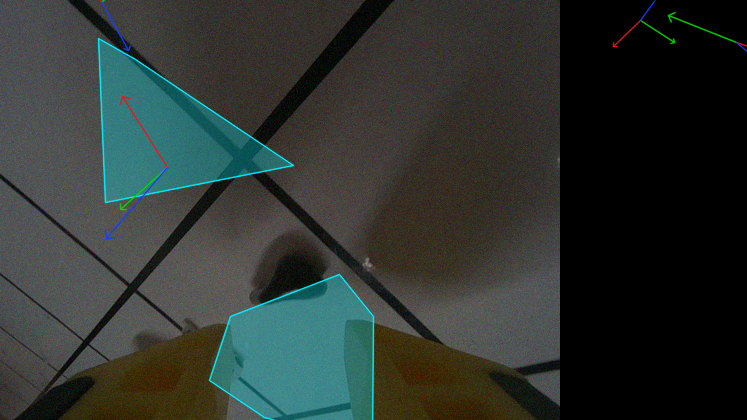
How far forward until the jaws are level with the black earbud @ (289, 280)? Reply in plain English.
Along where the gripper points, the separation between its tips and the black earbud @ (289, 280) is 1.6 centimeters.
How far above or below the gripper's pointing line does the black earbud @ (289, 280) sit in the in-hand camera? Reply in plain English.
The up/down move of the end effector in its own frame that lines it up with the black earbud @ (289, 280) is 0.8 centimeters up.
